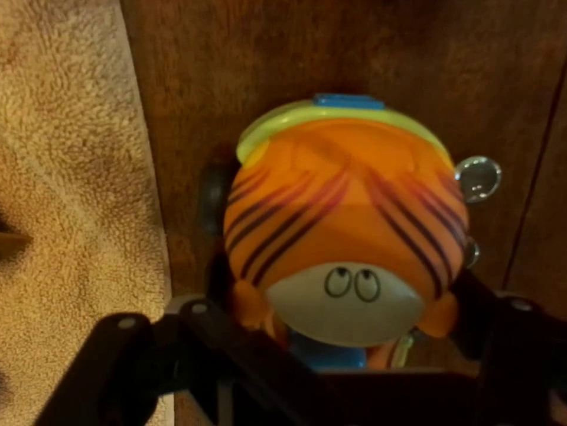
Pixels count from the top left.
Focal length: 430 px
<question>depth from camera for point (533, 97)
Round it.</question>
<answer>7 in</answer>
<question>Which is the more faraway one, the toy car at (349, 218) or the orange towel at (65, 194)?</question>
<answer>The orange towel</answer>
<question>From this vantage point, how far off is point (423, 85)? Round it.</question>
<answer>7 in</answer>
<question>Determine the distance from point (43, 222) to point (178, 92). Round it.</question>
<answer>3 in</answer>
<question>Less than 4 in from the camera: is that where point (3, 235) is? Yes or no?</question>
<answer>No</answer>
